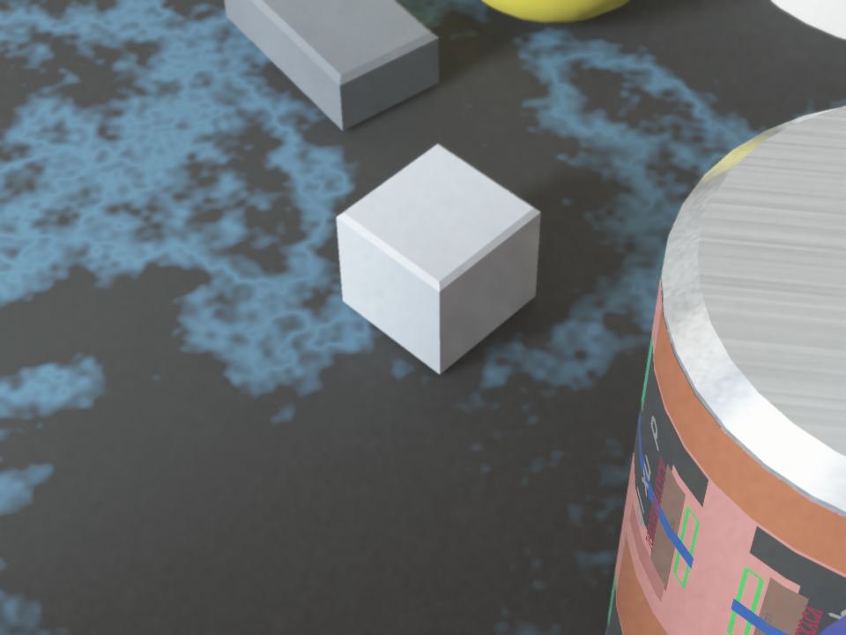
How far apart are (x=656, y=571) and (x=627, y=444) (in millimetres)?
92

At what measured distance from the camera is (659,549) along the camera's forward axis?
0.222 meters

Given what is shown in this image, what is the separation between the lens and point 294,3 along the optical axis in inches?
14.95

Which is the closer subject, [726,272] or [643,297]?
[726,272]

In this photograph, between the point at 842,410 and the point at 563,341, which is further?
the point at 563,341

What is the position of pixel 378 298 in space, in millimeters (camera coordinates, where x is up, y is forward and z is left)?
(4, 327, 9)

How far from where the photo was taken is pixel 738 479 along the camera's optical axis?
7.52 inches

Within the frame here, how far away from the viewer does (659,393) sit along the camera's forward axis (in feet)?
0.679

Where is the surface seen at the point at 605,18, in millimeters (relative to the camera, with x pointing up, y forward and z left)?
(75, 401, -46)

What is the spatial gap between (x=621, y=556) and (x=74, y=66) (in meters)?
0.210

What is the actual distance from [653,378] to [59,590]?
13.8 cm

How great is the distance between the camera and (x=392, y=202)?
321 mm

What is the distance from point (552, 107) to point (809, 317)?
0.636 feet

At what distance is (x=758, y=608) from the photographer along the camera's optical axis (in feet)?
0.671

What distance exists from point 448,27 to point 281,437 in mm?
131

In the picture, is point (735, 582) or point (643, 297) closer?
point (735, 582)

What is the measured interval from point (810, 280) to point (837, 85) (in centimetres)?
20.0

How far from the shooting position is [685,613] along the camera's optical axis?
0.221 meters

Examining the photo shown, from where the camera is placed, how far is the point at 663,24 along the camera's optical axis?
1.310 ft

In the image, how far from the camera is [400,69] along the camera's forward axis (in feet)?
1.220

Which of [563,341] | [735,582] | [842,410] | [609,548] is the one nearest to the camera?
[842,410]

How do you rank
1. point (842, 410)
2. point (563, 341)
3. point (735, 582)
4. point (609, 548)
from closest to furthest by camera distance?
point (842, 410) → point (735, 582) → point (609, 548) → point (563, 341)

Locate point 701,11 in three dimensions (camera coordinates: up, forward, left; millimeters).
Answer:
(77, 402, -70)
